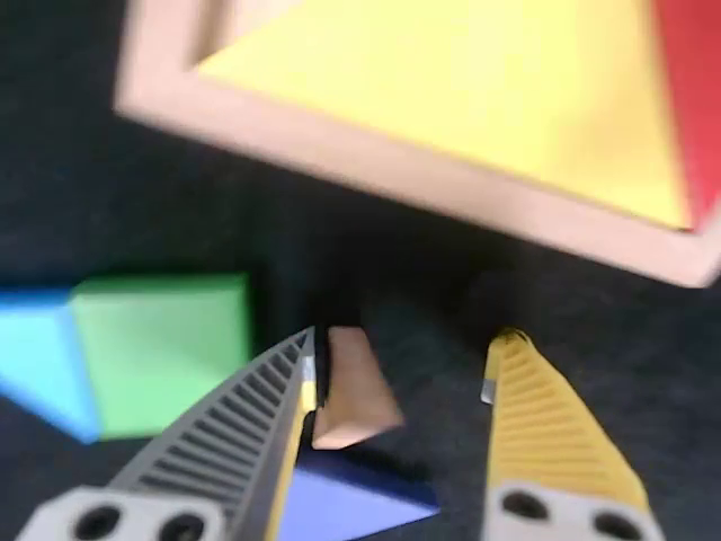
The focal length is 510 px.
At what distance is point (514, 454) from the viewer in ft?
0.287

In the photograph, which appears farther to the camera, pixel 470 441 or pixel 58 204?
pixel 470 441

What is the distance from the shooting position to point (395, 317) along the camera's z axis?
0.119m

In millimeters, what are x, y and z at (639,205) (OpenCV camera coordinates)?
(59, -12, 105)

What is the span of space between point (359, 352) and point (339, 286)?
0.056 ft

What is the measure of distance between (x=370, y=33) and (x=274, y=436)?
7.4cm

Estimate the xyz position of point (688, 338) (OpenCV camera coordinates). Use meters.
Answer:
(0.082, 0.018, 0.124)

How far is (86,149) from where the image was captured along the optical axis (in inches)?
3.86

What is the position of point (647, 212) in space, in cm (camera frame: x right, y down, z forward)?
(6.1, -1.1, 10.6)

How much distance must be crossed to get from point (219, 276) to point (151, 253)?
15mm

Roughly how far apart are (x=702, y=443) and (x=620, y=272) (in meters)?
0.064

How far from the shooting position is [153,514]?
0.070 meters

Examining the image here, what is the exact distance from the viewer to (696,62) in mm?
93

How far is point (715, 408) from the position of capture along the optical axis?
13.5 cm

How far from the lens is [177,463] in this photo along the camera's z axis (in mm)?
83

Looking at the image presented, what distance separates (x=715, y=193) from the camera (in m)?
0.104

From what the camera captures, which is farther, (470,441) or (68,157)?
(470,441)

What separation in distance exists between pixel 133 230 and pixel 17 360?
44mm

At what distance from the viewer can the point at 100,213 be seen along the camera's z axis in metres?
0.104

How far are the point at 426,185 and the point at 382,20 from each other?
30 mm
